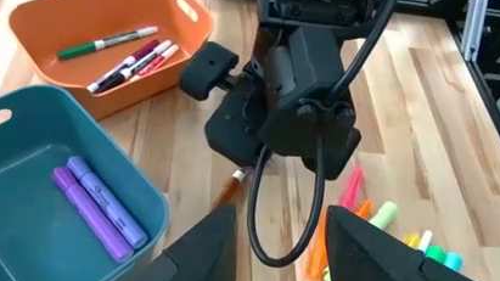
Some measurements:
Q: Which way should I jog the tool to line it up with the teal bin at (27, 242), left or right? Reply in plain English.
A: To reach the teal bin at (27, 242), the hand has to go left.
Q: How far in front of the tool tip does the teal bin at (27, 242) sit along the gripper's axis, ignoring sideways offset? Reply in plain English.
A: The forward offset of the teal bin at (27, 242) from the gripper's fingertips along the gripper's pointing direction is 219 millimeters.
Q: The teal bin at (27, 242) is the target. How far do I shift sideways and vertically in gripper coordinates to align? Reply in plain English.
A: The alignment correction needed for the teal bin at (27, 242) in the gripper's frame is 222 millimeters to the left and 145 millimeters down.
